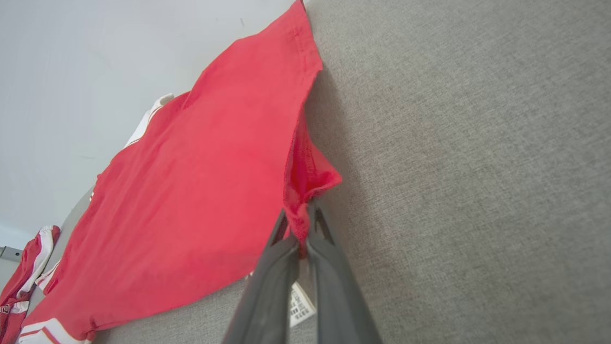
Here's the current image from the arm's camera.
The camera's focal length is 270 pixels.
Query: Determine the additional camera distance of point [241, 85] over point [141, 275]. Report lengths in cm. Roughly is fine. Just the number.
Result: 5
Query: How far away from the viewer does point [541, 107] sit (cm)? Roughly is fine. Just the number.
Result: 11
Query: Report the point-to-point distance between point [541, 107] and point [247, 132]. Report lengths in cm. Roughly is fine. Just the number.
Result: 18
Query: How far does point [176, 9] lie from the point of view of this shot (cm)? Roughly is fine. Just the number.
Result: 46
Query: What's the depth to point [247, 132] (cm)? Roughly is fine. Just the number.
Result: 21
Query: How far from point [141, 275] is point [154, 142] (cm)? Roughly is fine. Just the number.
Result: 17
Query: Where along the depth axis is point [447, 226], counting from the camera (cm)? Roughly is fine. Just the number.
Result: 11
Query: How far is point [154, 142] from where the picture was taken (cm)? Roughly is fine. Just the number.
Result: 32
